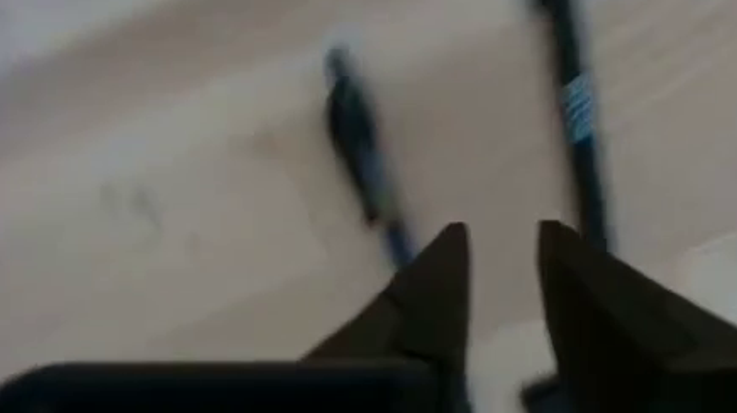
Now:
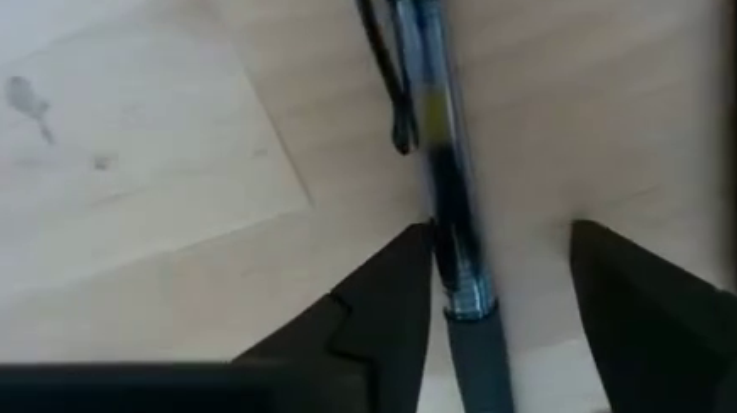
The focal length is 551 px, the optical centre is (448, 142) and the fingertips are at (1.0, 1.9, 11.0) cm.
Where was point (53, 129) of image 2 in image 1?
[162, 221]
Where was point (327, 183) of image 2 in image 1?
[337, 246]
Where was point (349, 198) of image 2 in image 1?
[348, 255]
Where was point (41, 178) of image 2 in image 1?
[155, 253]
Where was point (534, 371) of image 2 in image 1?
[477, 358]
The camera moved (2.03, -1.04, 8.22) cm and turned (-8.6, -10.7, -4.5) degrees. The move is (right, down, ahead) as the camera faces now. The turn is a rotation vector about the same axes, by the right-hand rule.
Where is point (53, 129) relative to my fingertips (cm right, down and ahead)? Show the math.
Same point in image 1: (162, 221)
Lens distortion: small
Without the rotation = (162, 221) rotated by (8.6, 10.7, 4.5) degrees = (282, 118)
Disparity in x = 282 - 53 = 229 px
Pixels from centre = 282 - 448 = -166 px
Depth = (focal length * move right - pixels from centre * move ahead) / disparity = (551 * 2.03 - (-166) * 8.22) / 229 = (1118.53 - (-1364.52)) / 229 = 2483.05 / 229 = 10.8 cm
Right of the camera = (x - centre x) * depth / focal length = (53 - 448) * 10.8 / 551 = -7.7 cm
Down from the camera = (y - centre y) * depth / focal length = (129 - 142) * 10.8 / 551 = -0.3 cm
Offset = (right, down, depth) - fingertips = (-7.7, -0.3, 10.8) - (1.0, 1.9, 11.0) = (-8.7, -2.2, -0.2) cm
If I closed now, would that point be between the fingertips? no
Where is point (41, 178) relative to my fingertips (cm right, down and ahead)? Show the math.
Same point in image 1: (155, 253)
Lens distortion: small
Without the rotation = (155, 253) rotated by (8.6, 10.7, 4.5) degrees = (276, 146)
Disparity in x = 276 - 41 = 235 px
Pixels from centre = 276 - 448 = -172 px
Depth = (focal length * move right - pixels from centre * move ahead) / disparity = (551 * 2.03 - (-172) * 8.22) / 235 = (1118.53 - (-1413.84)) / 235 = 2532.37 / 235 = 10.8 cm
Right of the camera = (x - centre x) * depth / focal length = (41 - 448) * 10.8 / 551 = -8.0 cm
Down from the camera = (y - centre y) * depth / focal length = (178 - 142) * 10.8 / 551 = 0.7 cm
Offset = (right, down, depth) - fingertips = (-8.0, 0.7, 10.8) - (1.0, 1.9, 11.0) = (-9.0, -1.2, -0.2) cm
If I closed now, would that point be between the fingertips? no
